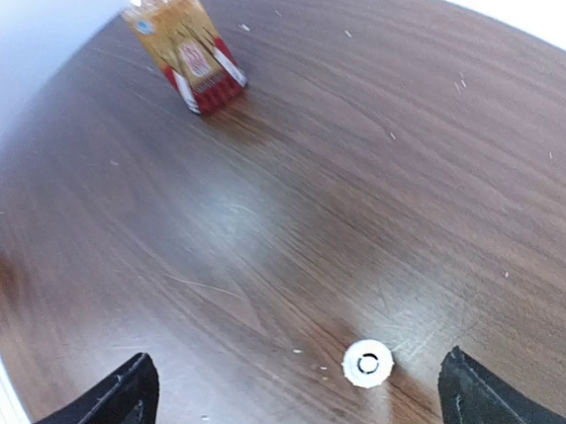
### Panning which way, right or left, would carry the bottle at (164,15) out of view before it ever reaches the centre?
right

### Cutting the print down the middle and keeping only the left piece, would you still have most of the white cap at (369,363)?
no

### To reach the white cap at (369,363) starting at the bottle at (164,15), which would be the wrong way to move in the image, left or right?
left

